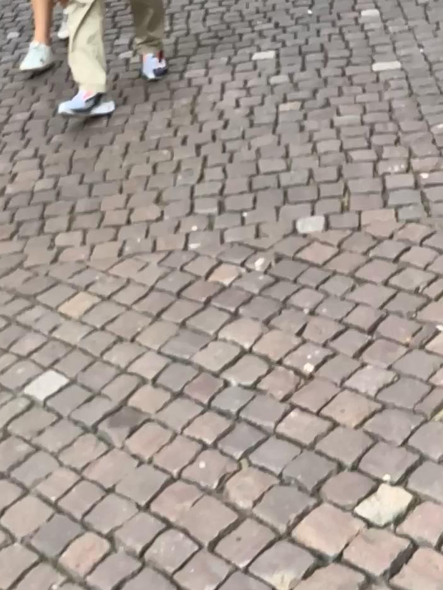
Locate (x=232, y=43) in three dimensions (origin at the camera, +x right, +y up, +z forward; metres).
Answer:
(0.05, 1.14, 4.56)

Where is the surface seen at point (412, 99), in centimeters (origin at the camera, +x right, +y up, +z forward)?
(71, 73, 379)

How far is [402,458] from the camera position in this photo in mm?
2128

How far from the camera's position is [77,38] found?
14.9 feet

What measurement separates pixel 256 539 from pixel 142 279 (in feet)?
3.64

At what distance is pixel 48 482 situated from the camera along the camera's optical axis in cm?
225

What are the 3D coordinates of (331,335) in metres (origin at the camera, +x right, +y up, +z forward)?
(0.27, -0.10, 2.55)

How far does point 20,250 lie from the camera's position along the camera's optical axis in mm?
3236

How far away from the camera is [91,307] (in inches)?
113

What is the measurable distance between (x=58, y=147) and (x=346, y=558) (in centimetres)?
245

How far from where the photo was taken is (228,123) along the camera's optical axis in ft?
12.6

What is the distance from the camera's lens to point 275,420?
2.30 metres

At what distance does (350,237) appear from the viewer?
296cm

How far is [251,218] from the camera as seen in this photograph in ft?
10.4
